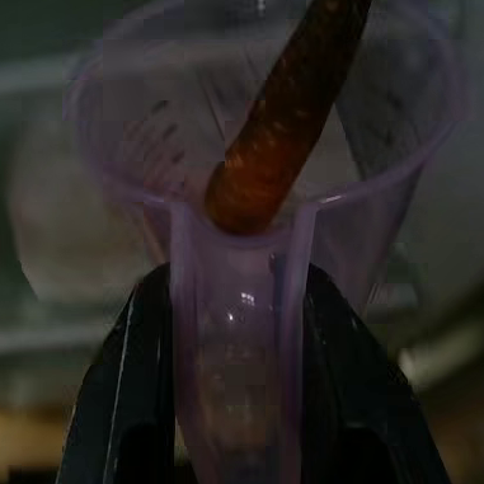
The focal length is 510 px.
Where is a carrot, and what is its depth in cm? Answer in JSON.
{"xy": [292, 104], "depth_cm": 8.9}
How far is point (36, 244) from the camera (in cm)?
40.0
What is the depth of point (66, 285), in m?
0.415
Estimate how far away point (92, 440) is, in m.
0.065
